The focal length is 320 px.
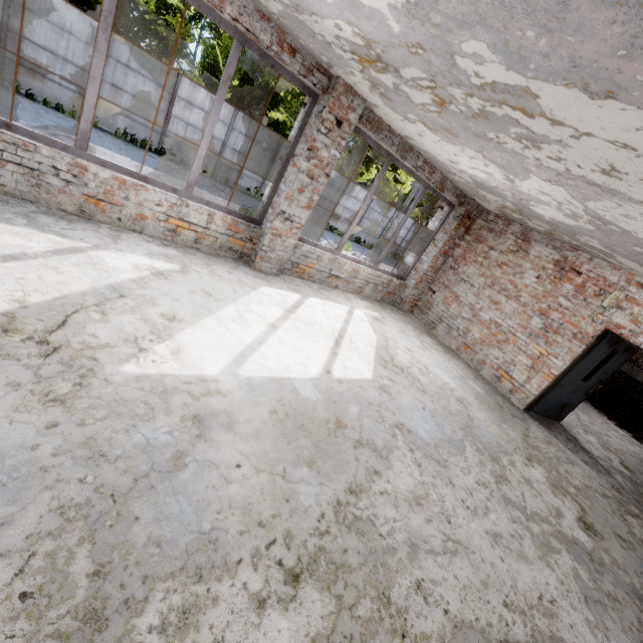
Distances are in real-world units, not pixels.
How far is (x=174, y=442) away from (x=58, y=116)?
16712 mm

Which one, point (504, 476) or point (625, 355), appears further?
point (625, 355)

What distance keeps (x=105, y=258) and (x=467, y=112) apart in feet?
14.0

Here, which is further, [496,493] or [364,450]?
[496,493]

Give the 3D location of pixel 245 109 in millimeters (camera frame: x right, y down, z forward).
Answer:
(-4877, -13663, 20672)

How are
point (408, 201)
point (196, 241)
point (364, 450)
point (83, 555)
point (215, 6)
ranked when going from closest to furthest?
point (83, 555)
point (364, 450)
point (215, 6)
point (196, 241)
point (408, 201)

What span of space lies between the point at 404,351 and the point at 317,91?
14.8ft

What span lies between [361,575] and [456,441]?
2.62 m

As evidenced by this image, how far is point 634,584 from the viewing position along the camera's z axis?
11.7 ft

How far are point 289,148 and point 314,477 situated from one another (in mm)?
4779

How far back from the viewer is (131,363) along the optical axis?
2.63 metres

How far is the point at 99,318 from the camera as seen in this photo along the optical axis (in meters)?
2.87

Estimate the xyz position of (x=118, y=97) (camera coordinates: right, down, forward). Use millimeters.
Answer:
(-9225, -10136, 14578)

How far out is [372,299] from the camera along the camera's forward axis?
8.22 metres

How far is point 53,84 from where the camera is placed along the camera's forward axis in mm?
13344

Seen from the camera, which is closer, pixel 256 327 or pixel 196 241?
pixel 256 327

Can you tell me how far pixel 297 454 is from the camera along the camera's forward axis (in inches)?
106

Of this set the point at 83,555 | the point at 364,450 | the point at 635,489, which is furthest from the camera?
the point at 635,489

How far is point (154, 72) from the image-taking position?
1473 centimetres

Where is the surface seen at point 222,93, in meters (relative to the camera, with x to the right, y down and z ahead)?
(-1.32, -3.03, 4.28)

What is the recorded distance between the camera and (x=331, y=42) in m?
3.63

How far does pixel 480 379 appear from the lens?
716 centimetres

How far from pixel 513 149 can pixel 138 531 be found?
15.5 ft
